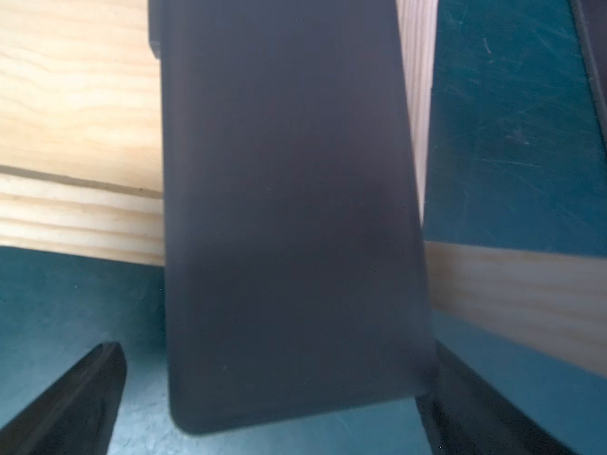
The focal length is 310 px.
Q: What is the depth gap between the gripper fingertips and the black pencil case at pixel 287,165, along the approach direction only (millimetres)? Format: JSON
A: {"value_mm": 21}
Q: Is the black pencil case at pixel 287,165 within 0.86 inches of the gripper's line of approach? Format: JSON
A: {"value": false}
